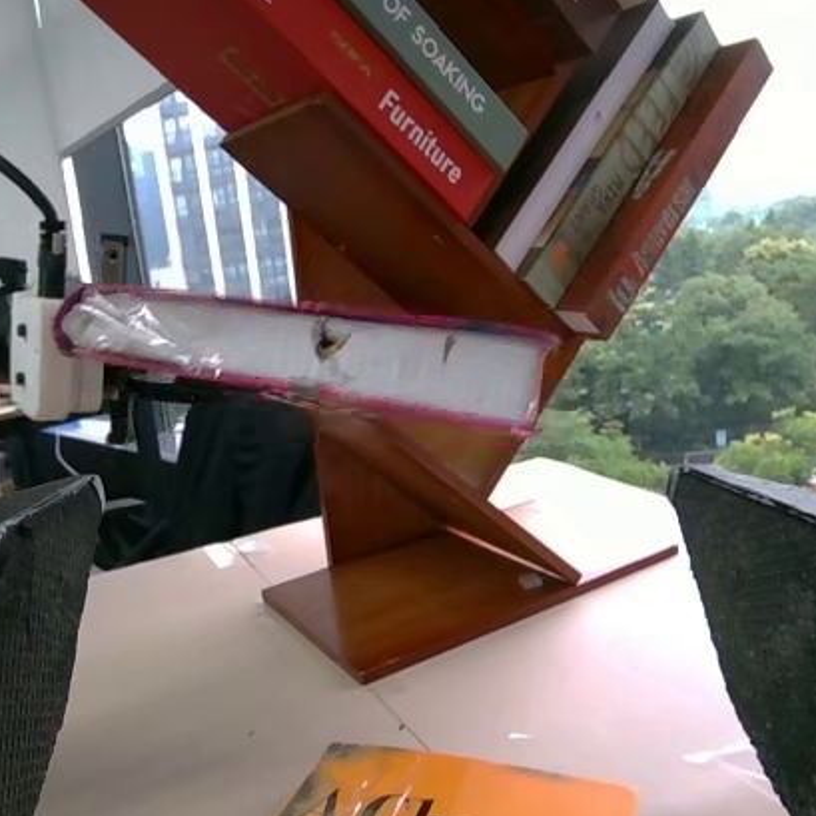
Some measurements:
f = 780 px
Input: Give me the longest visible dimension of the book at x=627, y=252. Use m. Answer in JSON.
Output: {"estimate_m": 0.223}
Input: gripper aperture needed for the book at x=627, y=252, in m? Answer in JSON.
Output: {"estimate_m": 0.038}
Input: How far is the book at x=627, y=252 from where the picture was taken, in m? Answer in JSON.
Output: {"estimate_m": 0.495}
